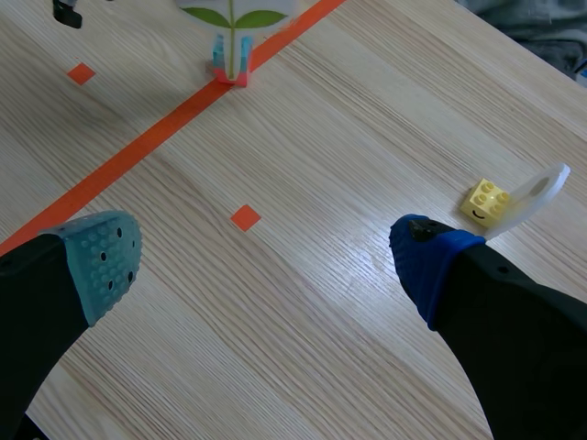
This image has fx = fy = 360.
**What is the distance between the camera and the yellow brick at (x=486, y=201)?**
34.2 cm

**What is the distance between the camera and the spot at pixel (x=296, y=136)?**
35.7 cm

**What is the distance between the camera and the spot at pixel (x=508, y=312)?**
7.3 cm

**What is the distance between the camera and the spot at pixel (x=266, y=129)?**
35.4 cm

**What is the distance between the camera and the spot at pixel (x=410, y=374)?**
29.0 cm

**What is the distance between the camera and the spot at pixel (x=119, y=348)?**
26.6 cm

